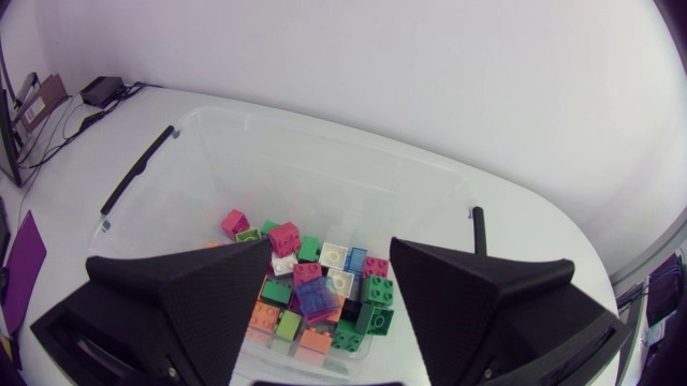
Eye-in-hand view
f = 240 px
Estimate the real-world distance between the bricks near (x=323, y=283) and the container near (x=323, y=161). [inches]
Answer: approximately 5.0 inches
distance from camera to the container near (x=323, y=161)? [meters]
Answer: approximately 0.218 meters
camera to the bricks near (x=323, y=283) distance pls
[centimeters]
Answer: approximately 24.1 centimeters
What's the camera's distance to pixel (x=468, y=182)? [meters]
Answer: approximately 0.183 meters
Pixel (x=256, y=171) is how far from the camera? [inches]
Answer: approximately 9.7 inches
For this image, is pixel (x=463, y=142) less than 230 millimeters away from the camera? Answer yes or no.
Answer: no
